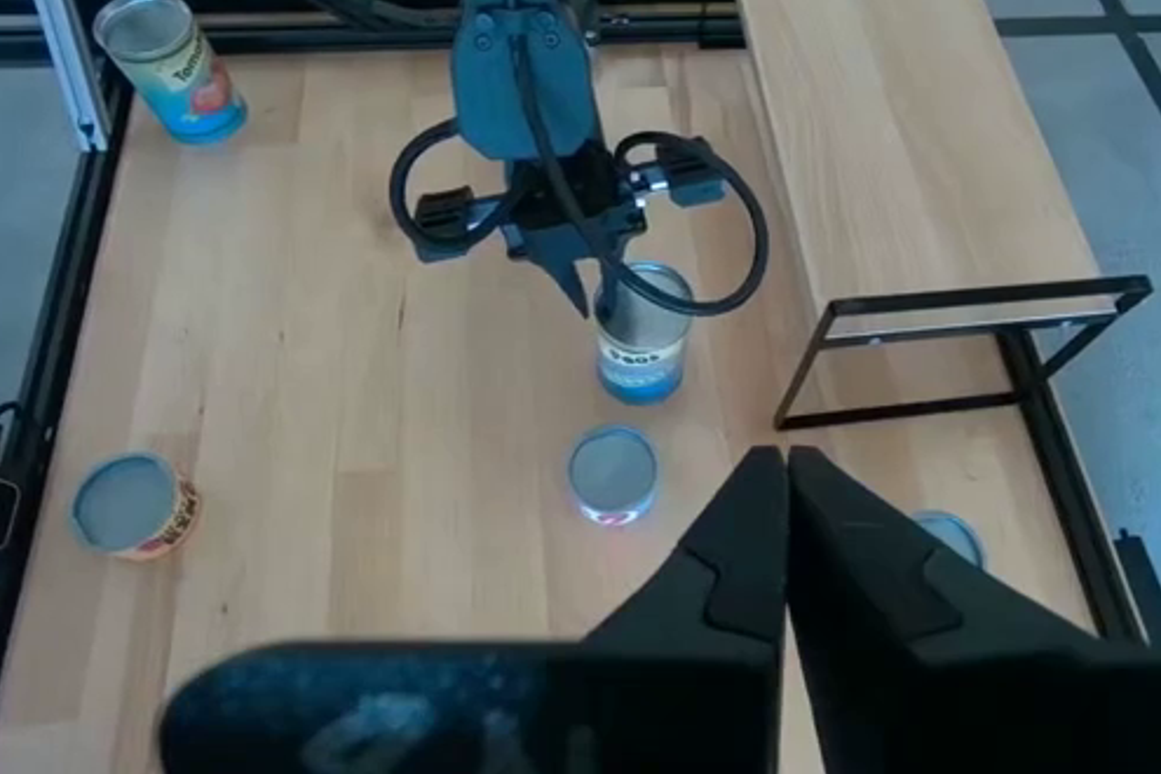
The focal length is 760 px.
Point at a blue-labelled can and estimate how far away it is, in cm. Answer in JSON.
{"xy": [146, 31], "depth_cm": 57.5}
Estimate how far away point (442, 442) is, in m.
0.554
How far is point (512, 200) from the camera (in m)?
0.404
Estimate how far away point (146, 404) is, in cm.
54.4
